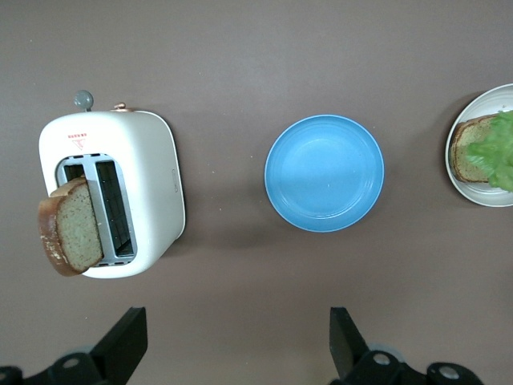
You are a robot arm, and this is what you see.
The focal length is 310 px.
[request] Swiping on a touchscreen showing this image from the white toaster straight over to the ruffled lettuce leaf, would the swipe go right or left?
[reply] right
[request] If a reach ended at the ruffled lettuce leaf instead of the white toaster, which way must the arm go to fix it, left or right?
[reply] left
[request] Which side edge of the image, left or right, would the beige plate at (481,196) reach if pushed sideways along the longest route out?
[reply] left
